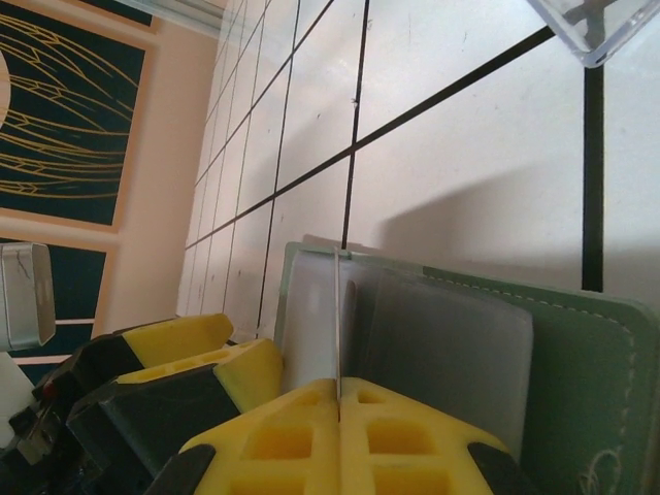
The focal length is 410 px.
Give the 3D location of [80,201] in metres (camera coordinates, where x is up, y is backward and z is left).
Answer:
(0.078, -0.631, 0.388)

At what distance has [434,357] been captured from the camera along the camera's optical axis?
0.336ft

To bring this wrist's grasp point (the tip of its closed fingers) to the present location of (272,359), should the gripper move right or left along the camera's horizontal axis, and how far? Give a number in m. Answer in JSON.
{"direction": "left", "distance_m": 0.026}

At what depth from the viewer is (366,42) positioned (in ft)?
0.579

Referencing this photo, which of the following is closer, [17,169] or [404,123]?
[404,123]

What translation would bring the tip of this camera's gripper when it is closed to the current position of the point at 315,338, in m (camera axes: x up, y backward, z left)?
(0.002, -0.059, 0.007)

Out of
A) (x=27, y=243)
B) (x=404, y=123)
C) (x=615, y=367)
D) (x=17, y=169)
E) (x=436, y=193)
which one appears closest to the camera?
(x=615, y=367)

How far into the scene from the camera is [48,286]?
0.180 meters

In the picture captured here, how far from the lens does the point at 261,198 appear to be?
0.945 ft

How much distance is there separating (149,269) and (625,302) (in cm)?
68.4

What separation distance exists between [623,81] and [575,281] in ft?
0.127

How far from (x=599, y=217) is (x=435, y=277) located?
0.044 metres

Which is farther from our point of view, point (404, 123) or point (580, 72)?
point (404, 123)

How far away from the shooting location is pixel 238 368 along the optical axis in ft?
0.497

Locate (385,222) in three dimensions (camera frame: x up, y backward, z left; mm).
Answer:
(10, -142, -19)

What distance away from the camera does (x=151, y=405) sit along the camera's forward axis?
13.3 cm

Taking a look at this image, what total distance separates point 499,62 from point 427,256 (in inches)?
2.16

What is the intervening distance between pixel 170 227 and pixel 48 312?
1.725 ft

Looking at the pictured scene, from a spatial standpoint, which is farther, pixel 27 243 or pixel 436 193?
pixel 27 243

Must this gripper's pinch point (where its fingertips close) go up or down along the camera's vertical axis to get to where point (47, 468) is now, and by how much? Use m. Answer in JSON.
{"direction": "down", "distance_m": 0.043}

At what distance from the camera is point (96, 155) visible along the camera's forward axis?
0.644 metres

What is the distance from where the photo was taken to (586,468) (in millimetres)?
67

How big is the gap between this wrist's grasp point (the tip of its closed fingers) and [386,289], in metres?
0.044

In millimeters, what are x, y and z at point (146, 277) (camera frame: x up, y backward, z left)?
(-42, -657, 296)

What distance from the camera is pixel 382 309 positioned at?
12.7 cm

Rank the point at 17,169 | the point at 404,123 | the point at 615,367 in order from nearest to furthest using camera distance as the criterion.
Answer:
1. the point at 615,367
2. the point at 404,123
3. the point at 17,169

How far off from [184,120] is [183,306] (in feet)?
1.122
